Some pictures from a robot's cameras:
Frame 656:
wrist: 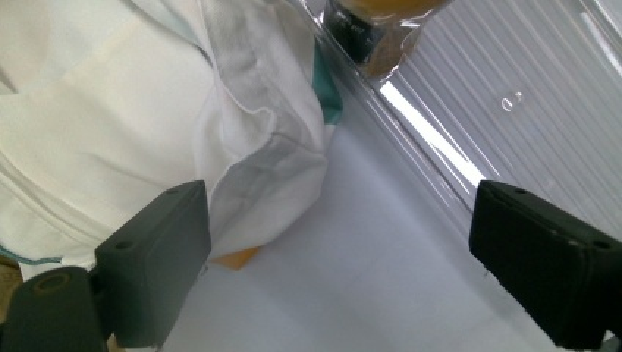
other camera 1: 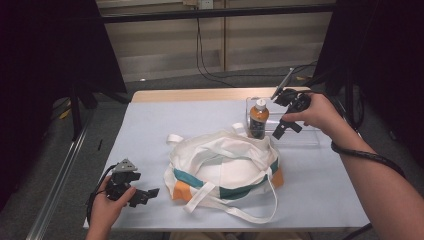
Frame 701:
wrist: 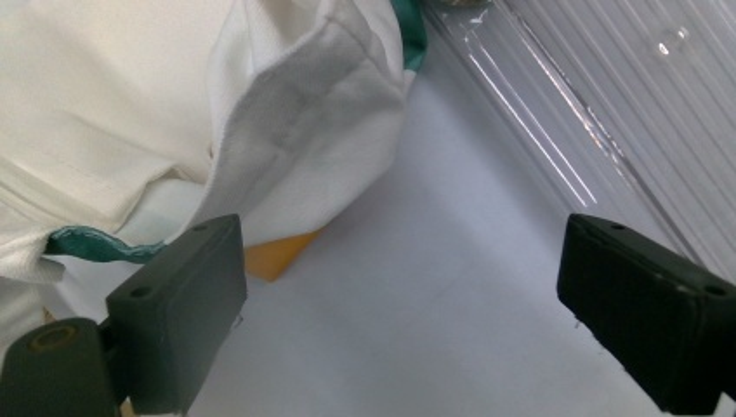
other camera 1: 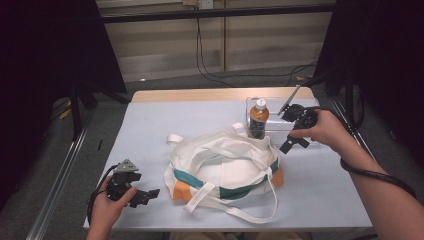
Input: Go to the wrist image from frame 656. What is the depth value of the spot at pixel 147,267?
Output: About 6.4 cm.
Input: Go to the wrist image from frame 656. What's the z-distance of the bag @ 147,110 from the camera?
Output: About 23.4 cm.
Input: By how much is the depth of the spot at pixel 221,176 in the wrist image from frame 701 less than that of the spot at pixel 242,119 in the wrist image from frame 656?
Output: 7.1 cm.
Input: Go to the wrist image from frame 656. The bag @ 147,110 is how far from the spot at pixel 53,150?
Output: About 6.6 cm.
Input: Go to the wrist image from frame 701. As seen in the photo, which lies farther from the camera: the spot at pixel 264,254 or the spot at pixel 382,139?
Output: The spot at pixel 264,254.
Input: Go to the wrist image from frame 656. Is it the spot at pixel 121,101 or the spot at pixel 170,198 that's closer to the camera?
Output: The spot at pixel 170,198.
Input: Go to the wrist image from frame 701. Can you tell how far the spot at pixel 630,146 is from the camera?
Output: About 18.1 cm.
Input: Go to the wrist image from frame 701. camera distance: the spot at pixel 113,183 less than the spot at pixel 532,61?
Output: Yes.
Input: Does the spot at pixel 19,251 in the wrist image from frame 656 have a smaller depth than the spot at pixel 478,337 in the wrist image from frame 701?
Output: Yes.
